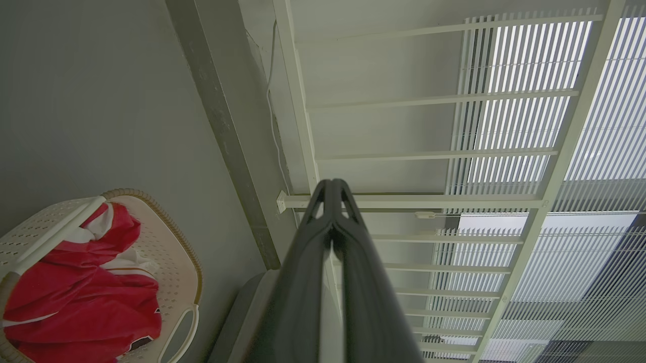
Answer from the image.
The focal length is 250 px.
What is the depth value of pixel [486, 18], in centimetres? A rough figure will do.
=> 74 centimetres
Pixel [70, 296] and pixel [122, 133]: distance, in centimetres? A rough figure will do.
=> 28 centimetres
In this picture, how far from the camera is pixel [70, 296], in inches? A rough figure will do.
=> 12 inches
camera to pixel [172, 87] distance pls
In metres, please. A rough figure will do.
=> 0.57 metres
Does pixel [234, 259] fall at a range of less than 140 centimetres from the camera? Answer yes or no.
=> yes
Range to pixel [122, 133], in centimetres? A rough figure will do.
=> 46 centimetres
